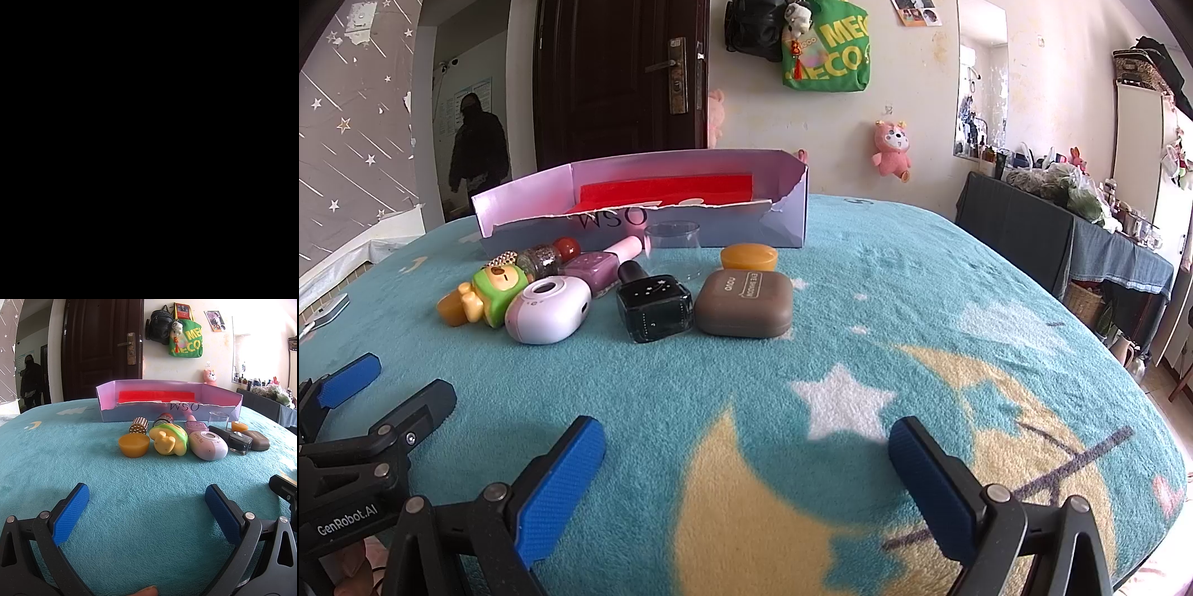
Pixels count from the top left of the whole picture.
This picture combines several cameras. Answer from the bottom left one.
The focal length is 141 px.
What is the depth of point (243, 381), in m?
1.23
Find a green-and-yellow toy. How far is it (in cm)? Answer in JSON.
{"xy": [169, 439], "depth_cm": 14.5}
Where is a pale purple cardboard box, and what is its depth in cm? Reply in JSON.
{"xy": [170, 408], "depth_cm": 24.7}
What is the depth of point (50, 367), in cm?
107.4
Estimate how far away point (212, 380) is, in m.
1.18
